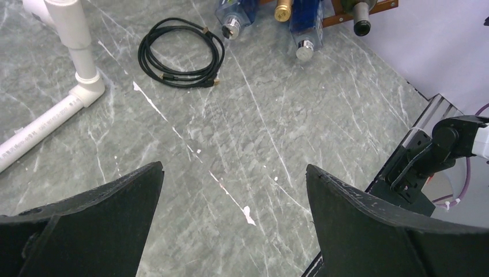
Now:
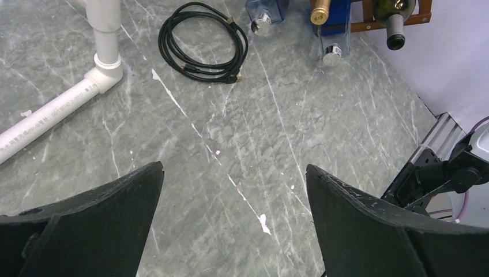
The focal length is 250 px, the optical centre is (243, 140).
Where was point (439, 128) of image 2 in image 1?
[432, 110]
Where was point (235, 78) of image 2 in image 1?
[212, 82]
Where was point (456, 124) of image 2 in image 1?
[450, 105]
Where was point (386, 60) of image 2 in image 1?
[369, 50]
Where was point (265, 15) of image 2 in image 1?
[233, 20]
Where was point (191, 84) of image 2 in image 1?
[170, 91]
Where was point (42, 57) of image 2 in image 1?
[32, 81]
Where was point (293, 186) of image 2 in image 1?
[276, 178]
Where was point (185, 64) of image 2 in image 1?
[163, 73]
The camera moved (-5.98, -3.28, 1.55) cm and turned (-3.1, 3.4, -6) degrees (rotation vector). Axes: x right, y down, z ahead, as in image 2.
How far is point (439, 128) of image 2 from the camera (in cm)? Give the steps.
Same point in image 1: (432, 110)
Lens distortion: small
With the camera's turn undone = (432, 110) rotated by (3.1, -3.4, 6) degrees = (413, 116)
Shift in x = 413 - 439 = -26 px
Pixels from centre = 413 - 243 = 170 px
Depth = (focal length * move right - pixels from centre * move ahead) / shift = (250 * (-5.98) - 170 * 1.55) / (-26) = (-1495 - 263.5) / (-26) = -1758.5 / (-26) = 67.6 cm
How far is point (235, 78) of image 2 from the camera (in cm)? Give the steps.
Same point in image 1: (212, 82)
Lens distortion: small
With the camera's turn undone = (212, 82) rotated by (3.1, -3.4, 6) degrees = (203, 63)
Shift in x = 203 - 235 = -32 px
Pixels from centre = 203 - 243 = -40 px
Depth = (focal length * move right - pixels from centre * move ahead) / shift = (250 * (-5.98) - (-40) * 1.55) / (-32) = (-1495 - (-62)) / (-32) = -1433 / (-32) = 44.8 cm
